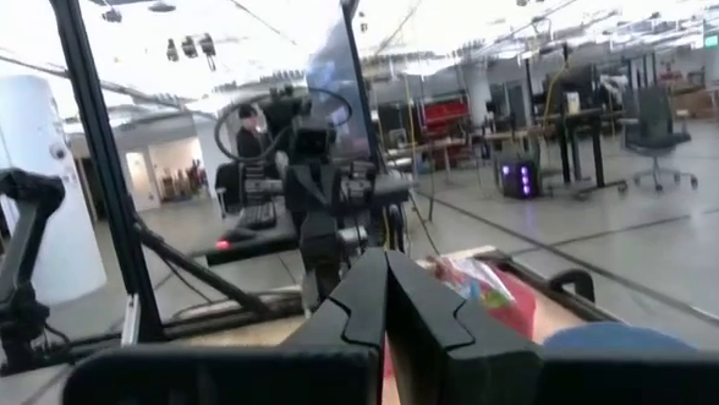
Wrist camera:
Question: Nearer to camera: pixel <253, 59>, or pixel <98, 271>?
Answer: Pixel <98, 271>.

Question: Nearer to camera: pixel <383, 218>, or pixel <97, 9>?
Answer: Pixel <383, 218>.

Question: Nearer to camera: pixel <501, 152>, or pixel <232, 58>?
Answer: Pixel <232, 58>.

